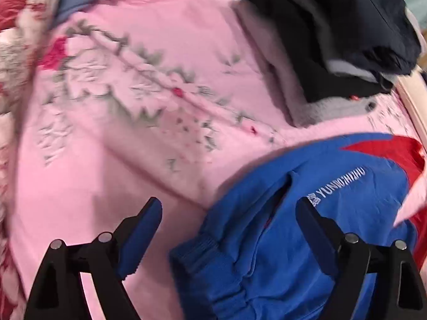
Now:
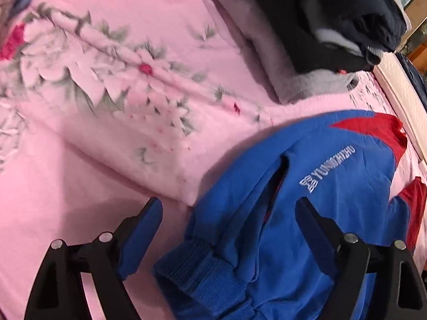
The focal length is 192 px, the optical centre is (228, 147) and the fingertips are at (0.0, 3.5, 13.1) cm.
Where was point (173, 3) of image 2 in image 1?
[203, 28]
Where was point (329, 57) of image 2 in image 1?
[341, 86]
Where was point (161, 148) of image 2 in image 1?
[187, 160]
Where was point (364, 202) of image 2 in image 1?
[368, 222]
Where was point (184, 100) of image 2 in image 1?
[209, 122]
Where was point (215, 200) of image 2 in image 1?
[225, 205]
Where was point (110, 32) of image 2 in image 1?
[147, 55]
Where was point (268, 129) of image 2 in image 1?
[282, 150]
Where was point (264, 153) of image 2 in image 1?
[272, 170]
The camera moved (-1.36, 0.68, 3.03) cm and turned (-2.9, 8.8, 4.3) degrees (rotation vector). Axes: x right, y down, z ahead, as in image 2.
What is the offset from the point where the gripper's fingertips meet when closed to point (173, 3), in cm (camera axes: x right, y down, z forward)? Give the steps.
Same point in image 1: (203, 28)
Lens distortion: too large to triangulate
Estimated depth: about 18.6 cm
Right of the camera: about -6.9 cm
Down from the camera: about -18.3 cm
Offset = (right, down, depth) - fingertips = (-6.9, -18.3, 18.6) - (0.0, 3.5, 13.1) = (-6.9, -21.8, 5.5) cm
Between the fingers? no
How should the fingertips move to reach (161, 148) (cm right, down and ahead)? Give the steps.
Same point in image 1: (187, 160)
Lens distortion: small
Corrected for the turn = (187, 160) rotated by (2.9, -8.8, -4.3) degrees = (156, 155)
Shift in y = 155 - 148 = 7 px, too small to triangulate
Estimated depth: about 13.8 cm
Right of the camera: about -5.0 cm
Down from the camera: about 0.1 cm
Offset = (right, down, depth) - fingertips = (-5.0, 0.1, 13.8) - (0.0, 3.5, 13.1) = (-5.0, -3.4, 0.7) cm
Between the fingers? no
